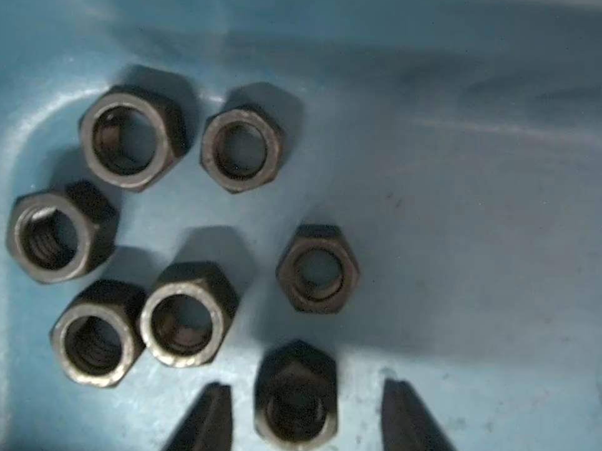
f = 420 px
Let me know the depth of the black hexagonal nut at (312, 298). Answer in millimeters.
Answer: Around 101 millimeters.
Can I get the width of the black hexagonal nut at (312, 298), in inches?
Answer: Around 0.7 inches.
